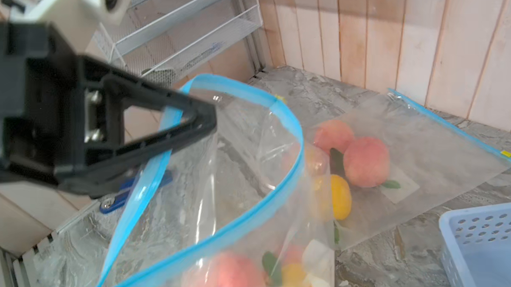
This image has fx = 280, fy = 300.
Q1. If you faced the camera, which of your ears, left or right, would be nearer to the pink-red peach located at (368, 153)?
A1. left

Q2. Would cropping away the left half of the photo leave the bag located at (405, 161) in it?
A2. yes

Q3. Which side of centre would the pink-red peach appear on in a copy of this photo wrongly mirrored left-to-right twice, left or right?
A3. right

